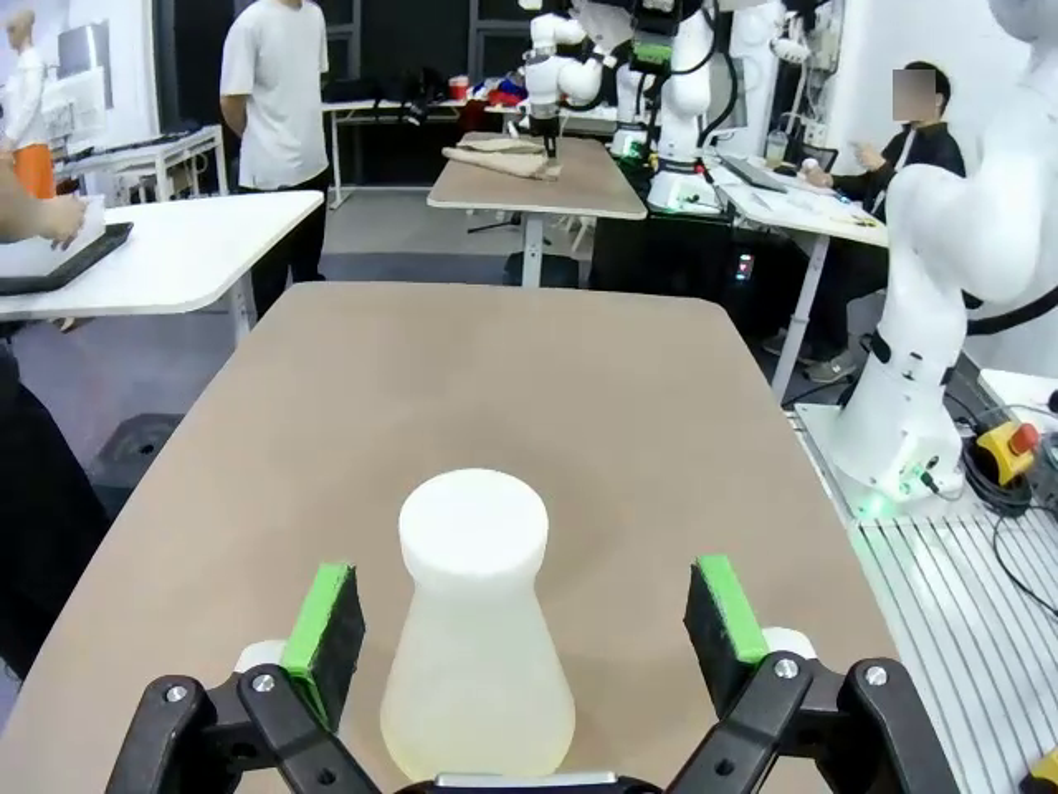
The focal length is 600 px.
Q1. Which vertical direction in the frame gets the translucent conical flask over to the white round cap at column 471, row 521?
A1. up

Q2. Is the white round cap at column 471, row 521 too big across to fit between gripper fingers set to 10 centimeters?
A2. No

